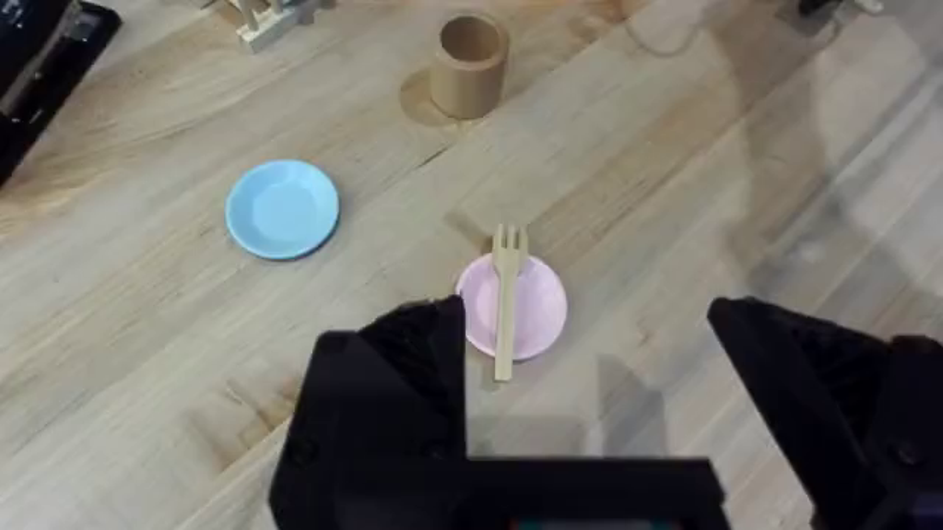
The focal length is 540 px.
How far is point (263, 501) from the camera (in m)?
0.327
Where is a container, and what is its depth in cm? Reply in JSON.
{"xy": [470, 65], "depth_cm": 38.6}
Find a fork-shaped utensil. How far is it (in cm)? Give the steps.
Pixel: (506, 299)
Edge pixels: (509, 225), (509, 379)
Size in pixels = 379 - 225 = 154 px
Physical size ≈ 11.1 cm
Depth = focal length * physical size / size in pixels = 540 * 11.1 / 154 = 38.9 cm
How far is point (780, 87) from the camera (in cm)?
47.3
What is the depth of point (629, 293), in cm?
39.4
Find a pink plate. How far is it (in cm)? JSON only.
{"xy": [538, 312], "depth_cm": 37.7}
